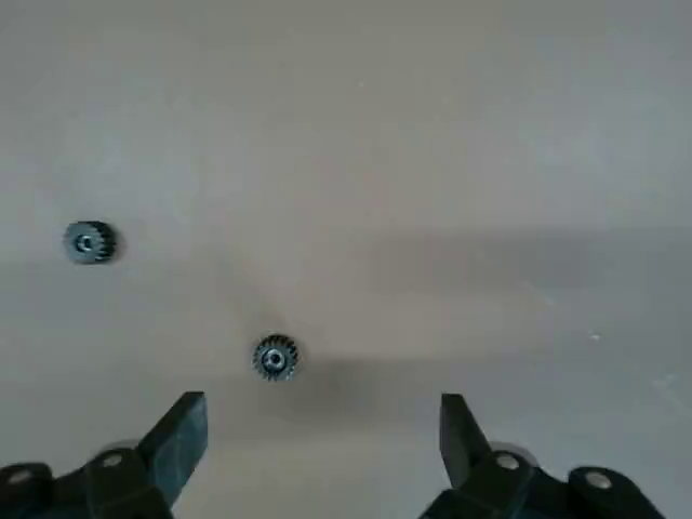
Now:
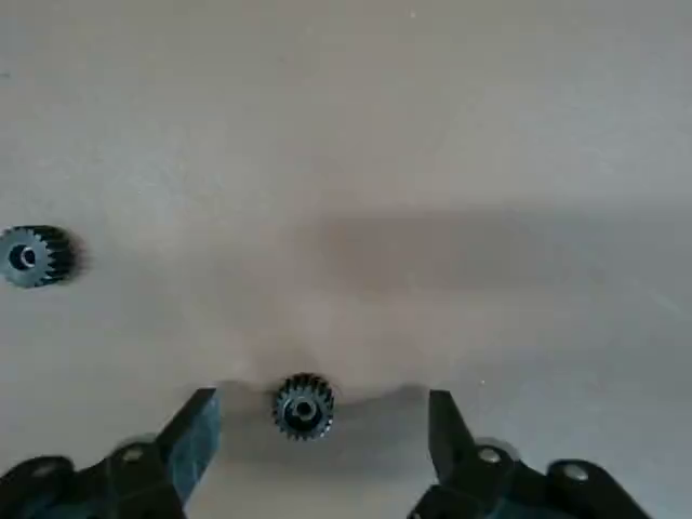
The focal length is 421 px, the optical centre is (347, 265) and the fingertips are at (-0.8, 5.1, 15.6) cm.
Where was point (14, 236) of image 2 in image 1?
[78, 228]
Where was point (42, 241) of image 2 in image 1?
[97, 232]
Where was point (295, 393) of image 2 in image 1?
[270, 346]
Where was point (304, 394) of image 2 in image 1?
[276, 347]
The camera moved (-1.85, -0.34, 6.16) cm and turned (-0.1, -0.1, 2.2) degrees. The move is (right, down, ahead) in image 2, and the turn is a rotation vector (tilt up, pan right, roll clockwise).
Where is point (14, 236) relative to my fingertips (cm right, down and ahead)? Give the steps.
In image 1: (78, 228)
Lens distortion: small
With the camera's turn undone = (78, 228) rotated by (0.1, 0.1, -2.2) degrees = (78, 238)
Parallax in x = 78 − 14 = 64 px
Pixels from centre = 78 − 347 = -269 px
Depth = (focal length × move right − pixels from centre × move ahead) ÷ parallax = (421 × (-1.85) − (-269) × 6.16) ÷ 64 = (-778.85 − (-1657.04)) ÷ 64 = 878.19 ÷ 64 = 13.7 cm
Right of the camera ≈ -11.0 cm
Down from the camera ≈ -1.0 cm
Offset = (right, down, depth) − fingertips = (-11.0, -1.0, 13.7) − (-0.8, 5.1, 15.6) = (-10.2, -6.1, -1.9) cm
Between the fingers? no
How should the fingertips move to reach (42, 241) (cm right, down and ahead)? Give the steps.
In image 1: (97, 232)
Lens distortion: small
With the camera's turn undone = (97, 232) rotated by (0.1, 0.1, -2.2) degrees = (97, 241)
Parallax in x = 97 − 42 = 55 px
Pixels from centre = 97 − 347 = -250 px
Depth = (focal length × move right − pixels from centre × move ahead) ÷ parallax = (421 × (-1.85) − (-250) × 6.16) ÷ 55 = (-778.85 − (-1540)) ÷ 55 = 761.15 ÷ 55 = 13.8 cm
Right of the camera = (x − centre x) × depth ÷ focal length = (42 − 347) × 13.8 ÷ 421 = -10.0 cm
Down from the camera = (y − centre y) × depth ÷ focal length = (241 − 265) × 13.8 ÷ 421 = -0.8 cm
Offset = (right, down, depth) − fingertips = (-10.0, -0.8, 13.8) − (-0.8, 5.1, 15.6) = (-9.2, -5.9, -1.8) cm
Between the fingers? no
